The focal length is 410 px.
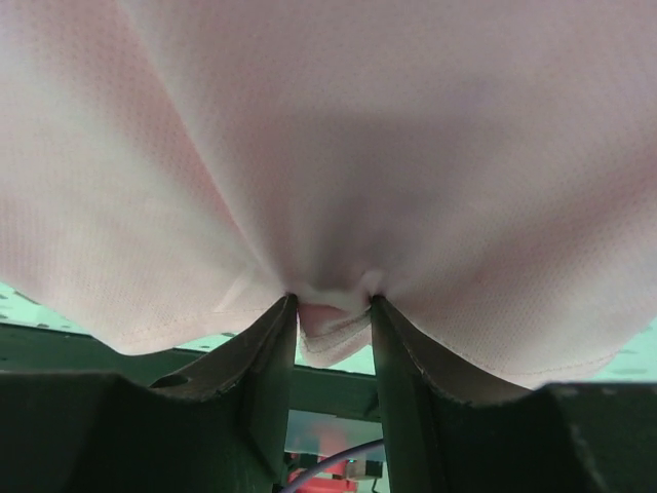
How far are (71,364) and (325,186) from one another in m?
0.25

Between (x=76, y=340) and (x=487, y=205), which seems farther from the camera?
(x=76, y=340)

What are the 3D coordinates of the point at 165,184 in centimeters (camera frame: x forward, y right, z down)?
(12.3, -5.2, -2.1)

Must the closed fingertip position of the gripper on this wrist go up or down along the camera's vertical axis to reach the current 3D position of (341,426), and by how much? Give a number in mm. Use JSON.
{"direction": "down", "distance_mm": 151}

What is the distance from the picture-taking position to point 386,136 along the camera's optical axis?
0.10m

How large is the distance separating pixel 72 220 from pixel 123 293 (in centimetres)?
4.2

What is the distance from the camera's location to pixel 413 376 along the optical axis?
0.07 m

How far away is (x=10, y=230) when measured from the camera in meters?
0.13

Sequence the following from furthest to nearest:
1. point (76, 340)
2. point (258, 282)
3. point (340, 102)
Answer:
1. point (76, 340)
2. point (258, 282)
3. point (340, 102)

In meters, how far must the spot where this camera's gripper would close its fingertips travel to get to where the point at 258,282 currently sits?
0.03

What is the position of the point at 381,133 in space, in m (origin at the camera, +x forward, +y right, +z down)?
(0.102, 0.011, -0.030)

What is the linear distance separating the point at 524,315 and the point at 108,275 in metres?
0.15

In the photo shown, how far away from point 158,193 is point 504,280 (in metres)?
0.12

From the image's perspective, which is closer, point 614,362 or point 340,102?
point 340,102

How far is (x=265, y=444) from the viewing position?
0.270ft

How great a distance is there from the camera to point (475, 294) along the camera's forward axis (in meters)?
0.14

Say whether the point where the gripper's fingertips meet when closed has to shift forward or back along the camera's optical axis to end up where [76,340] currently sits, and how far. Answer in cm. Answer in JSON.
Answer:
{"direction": "forward", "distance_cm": 8.2}

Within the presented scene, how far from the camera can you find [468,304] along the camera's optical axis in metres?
0.14

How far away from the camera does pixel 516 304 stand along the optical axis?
0.14 m

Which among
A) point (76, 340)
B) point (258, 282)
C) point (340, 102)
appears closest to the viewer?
point (340, 102)

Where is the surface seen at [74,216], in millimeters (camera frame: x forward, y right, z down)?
(133, -87, -12)

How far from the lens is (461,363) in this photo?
0.08 m

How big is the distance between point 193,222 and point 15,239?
63mm

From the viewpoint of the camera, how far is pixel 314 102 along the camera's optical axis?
3.84 inches

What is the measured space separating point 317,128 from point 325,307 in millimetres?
78

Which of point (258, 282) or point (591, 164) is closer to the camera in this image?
point (591, 164)

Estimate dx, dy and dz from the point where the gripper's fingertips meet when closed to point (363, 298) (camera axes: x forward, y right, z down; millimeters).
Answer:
(3, 12, -1)
